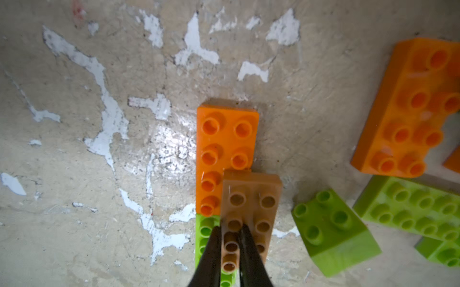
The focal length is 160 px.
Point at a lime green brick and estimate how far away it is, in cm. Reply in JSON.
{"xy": [339, 241], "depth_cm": 8.1}
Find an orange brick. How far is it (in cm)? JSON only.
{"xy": [417, 98], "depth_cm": 7.6}
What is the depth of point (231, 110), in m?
0.081
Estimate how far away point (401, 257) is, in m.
0.130
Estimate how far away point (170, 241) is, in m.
0.126
